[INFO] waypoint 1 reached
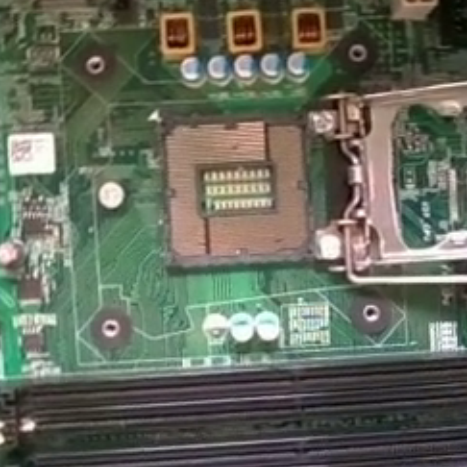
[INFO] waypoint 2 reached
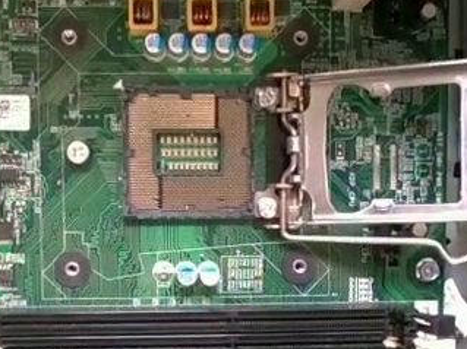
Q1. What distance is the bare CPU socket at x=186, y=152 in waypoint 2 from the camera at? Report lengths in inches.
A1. I'd estimate 7.4 inches.

